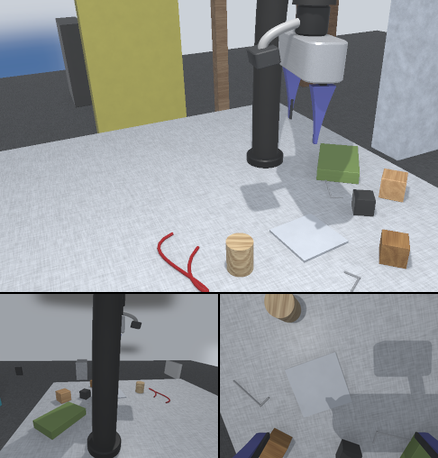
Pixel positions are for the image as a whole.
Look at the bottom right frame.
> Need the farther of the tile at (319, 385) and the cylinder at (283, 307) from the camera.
the tile
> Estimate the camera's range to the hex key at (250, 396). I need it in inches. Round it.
13 in
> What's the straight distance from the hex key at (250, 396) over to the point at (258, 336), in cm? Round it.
11 cm
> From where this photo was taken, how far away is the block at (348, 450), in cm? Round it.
31 cm
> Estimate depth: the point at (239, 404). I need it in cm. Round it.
33 cm
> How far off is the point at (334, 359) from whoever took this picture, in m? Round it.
0.31 m
